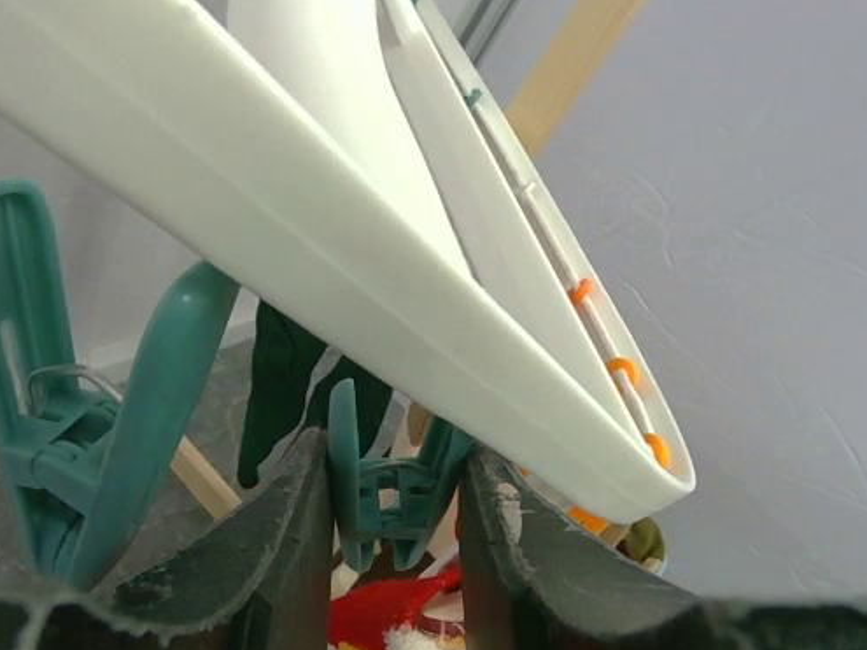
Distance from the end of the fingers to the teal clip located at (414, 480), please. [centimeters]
1.6

